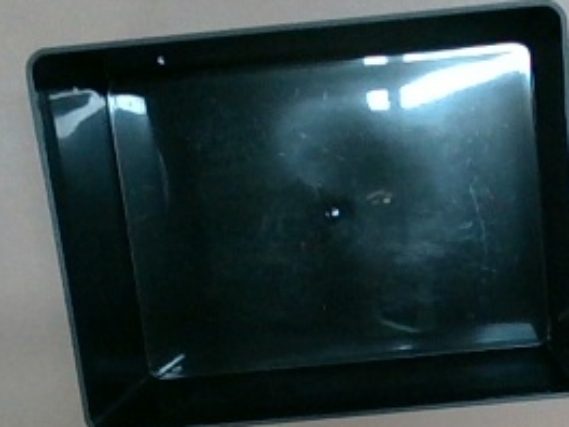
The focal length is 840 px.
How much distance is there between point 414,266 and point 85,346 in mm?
231

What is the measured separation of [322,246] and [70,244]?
0.17m

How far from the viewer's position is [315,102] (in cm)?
61.0

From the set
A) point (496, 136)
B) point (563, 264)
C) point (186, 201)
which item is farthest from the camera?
point (186, 201)

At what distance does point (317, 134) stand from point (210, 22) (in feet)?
0.35

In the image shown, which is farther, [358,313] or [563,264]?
[358,313]

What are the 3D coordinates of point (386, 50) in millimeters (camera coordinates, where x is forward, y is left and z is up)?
(585, -72, 111)

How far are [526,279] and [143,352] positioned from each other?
290mm

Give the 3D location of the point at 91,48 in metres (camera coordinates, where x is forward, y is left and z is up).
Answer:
(0.531, 0.111, 0.096)

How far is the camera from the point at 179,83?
2.054 ft

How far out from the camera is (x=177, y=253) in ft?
2.09

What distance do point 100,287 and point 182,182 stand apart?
0.324ft

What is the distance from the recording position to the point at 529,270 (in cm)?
59.1

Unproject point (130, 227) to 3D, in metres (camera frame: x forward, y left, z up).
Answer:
(0.643, 0.110, -0.012)

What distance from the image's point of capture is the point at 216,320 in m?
0.64

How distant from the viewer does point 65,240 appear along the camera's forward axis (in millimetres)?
550

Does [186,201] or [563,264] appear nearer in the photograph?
[563,264]

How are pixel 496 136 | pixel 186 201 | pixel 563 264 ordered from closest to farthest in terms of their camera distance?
pixel 563 264 < pixel 496 136 < pixel 186 201

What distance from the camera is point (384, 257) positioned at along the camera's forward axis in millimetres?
610

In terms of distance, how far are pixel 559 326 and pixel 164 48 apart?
0.32 m

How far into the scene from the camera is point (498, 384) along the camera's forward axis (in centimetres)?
52.9

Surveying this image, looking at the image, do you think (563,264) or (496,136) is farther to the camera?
(496,136)

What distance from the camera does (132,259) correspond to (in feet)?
2.11
